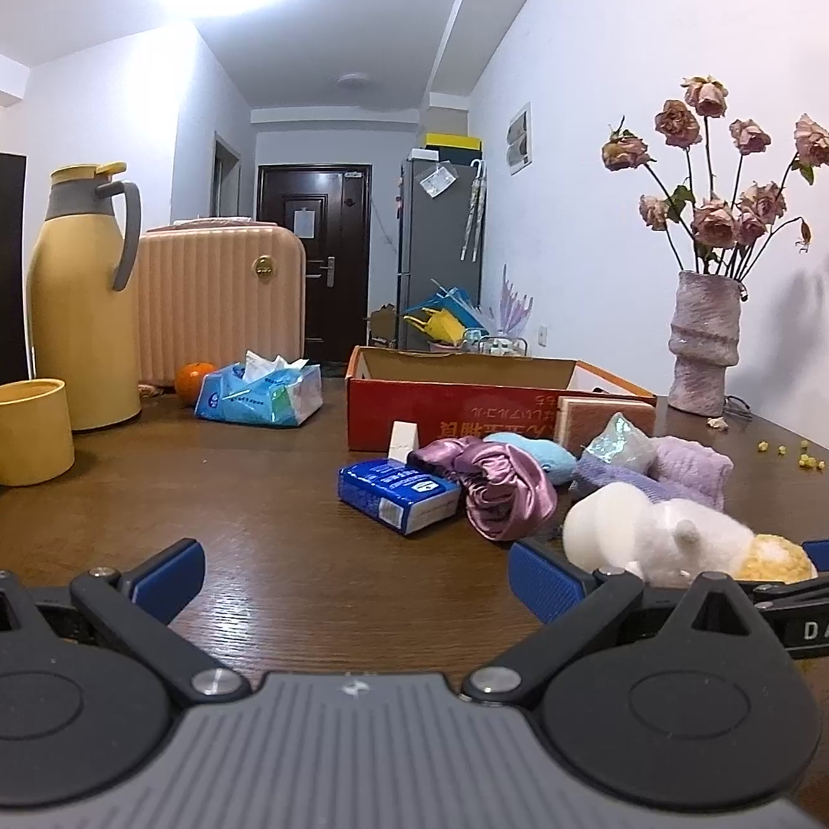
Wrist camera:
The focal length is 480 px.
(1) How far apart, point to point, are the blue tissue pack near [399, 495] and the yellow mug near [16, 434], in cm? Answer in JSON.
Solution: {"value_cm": 31.5}
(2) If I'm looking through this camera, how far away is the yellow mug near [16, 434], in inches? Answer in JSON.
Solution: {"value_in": 12.8}
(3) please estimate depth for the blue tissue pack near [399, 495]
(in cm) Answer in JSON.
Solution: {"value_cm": 30.7}
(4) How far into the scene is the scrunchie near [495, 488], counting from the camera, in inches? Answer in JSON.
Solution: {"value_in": 10.9}
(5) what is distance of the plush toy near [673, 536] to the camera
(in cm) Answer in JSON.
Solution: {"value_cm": 19.0}
